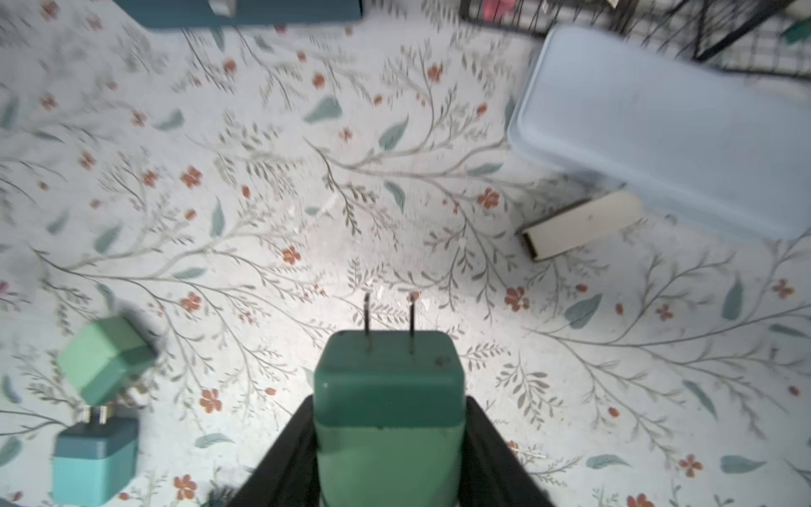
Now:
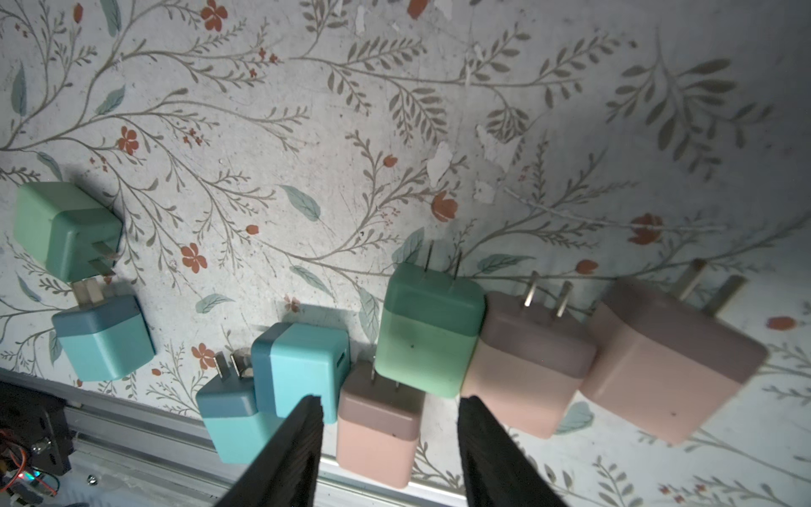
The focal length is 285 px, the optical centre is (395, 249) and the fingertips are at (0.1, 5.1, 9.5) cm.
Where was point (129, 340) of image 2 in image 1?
[120, 465]
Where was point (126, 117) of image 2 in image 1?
[198, 287]
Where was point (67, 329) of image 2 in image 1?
[71, 450]
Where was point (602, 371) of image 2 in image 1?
out of view
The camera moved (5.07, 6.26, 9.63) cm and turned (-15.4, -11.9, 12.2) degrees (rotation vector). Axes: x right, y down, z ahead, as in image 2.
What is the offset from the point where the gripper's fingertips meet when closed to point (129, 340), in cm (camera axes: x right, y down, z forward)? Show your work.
Same point in image 1: (120, 465)
Lens distortion: small
With the camera's turn undone = (120, 465) rotated by (15.4, 11.9, -12.2) degrees = (274, 377)
Shift in x = 274 - 129 = 145 px
Pixels from centre = 274 - 395 = -121 px
Depth = (focal length × move right - pixels from centre × move ahead) / shift = (285 × 5.07 - (-121) × 9.63) / 145 = (1444.95 - (-1165.23)) / 145 = 2610.18 / 145 = 18.0 cm
Right of the camera ≈ -16.8 cm
Down from the camera ≈ 5.4 cm
From the fingertips = (right, down, depth) - fingertips = (-16.8, 5.4, 18.0) - (0.1, 5.1, 9.5) = (-16.9, 0.3, 8.5) cm
Would the fingertips close on that exact spot? no
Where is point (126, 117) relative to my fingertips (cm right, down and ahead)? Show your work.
Same point in image 1: (198, 287)
Lens distortion: small
With the camera's turn undone = (198, 287) rotated by (15.4, 11.9, -12.2) degrees = (280, 241)
Shift in x = 280 - 126 = 154 px
Pixels from centre = 280 - 395 = -115 px
Depth = (focal length × move right - pixels from centre × move ahead) / shift = (285 × 5.07 - (-115) × 9.63) / 154 = (1444.95 - (-1107.45)) / 154 = 2552.4 / 154 = 16.6 cm
Right of the camera ≈ -15.7 cm
Down from the camera ≈ -7.2 cm
From the fingertips = (right, down, depth) - fingertips = (-15.7, -7.2, 16.6) - (0.1, 5.1, 9.5) = (-15.8, -12.3, 7.1) cm
Would the fingertips close on that exact spot? no
